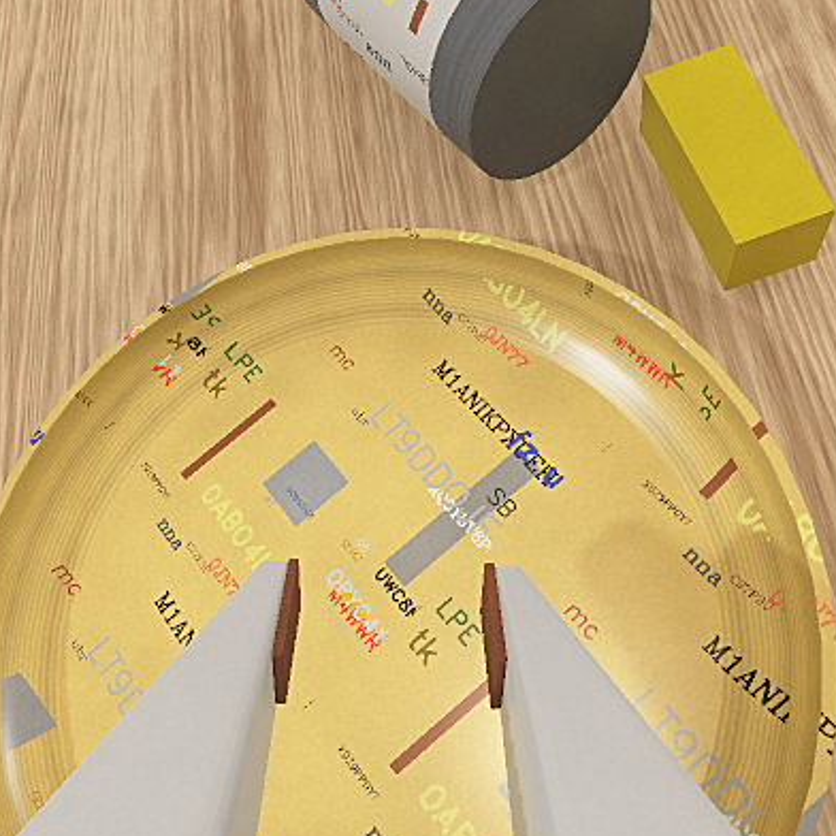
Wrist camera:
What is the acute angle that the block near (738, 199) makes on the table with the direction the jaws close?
73 deg

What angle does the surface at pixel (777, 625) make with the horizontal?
43 deg

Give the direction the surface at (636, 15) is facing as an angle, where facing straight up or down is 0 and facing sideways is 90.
90 deg

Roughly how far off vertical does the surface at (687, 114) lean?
90 deg

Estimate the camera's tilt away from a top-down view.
25 deg

